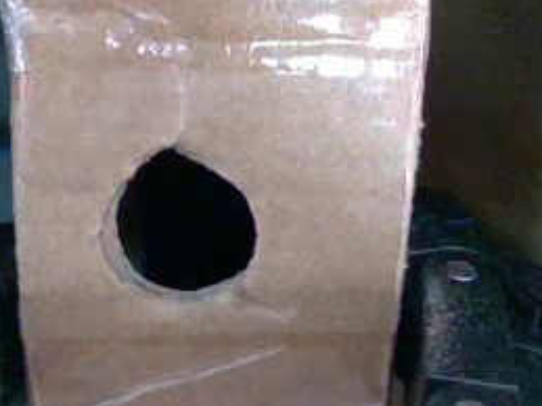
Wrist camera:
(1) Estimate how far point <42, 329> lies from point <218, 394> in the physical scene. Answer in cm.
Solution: About 2.5 centimetres.
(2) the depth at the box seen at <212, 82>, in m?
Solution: Looks like 0.106 metres.
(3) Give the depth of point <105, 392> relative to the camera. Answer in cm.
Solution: Approximately 12.1 centimetres.
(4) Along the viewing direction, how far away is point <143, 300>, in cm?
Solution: Its depth is about 11.6 centimetres.
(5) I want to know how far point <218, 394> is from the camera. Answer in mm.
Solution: I'd estimate 122 millimetres.
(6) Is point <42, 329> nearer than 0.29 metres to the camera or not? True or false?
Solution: true
